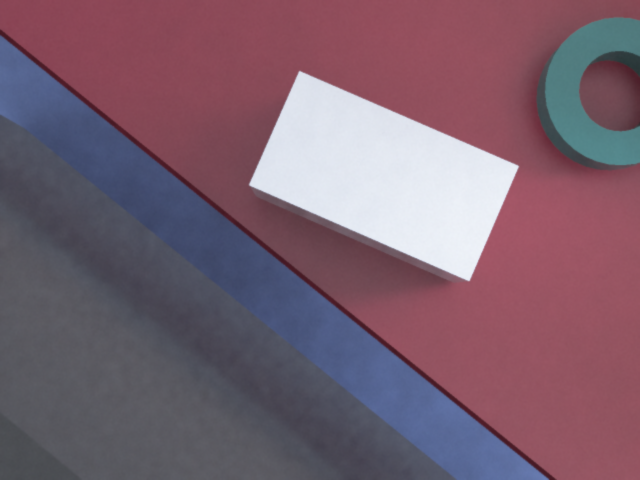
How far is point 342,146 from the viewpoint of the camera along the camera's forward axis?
0.43m

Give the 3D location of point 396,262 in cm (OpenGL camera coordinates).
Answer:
(3.1, -0.9, -48.3)

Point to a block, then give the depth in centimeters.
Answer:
(382,179), 43.5 centimeters

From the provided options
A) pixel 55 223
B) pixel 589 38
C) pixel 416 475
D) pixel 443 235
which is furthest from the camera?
pixel 416 475

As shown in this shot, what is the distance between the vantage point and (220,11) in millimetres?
488

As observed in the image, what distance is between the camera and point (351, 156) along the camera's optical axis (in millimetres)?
435

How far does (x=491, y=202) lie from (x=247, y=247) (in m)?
0.77

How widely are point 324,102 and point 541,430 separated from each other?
161 millimetres

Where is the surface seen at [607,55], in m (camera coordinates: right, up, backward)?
(0.115, 0.074, -0.475)

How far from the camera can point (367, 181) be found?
0.43m

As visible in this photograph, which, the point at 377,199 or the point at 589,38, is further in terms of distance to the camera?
the point at 589,38

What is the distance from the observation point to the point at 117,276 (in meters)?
0.59

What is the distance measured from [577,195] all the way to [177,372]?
0.581ft

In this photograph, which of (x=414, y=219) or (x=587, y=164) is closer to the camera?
(x=414, y=219)

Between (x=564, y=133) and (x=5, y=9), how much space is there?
0.23 m

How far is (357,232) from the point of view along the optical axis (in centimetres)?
43.4

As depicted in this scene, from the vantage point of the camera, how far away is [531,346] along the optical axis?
0.48 m

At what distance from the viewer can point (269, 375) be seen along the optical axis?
71.0 cm
